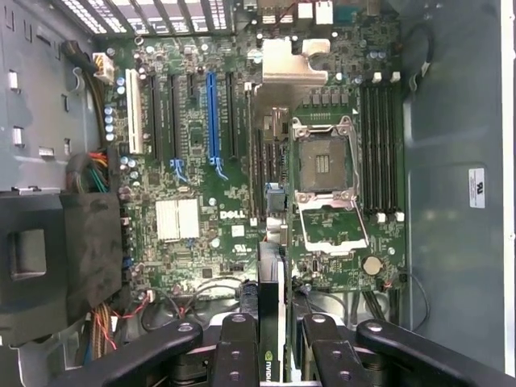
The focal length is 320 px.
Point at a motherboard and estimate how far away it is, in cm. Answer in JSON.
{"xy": [208, 189], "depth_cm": 34.2}
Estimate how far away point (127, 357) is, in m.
0.082
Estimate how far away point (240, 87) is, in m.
0.338
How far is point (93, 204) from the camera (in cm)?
26.8
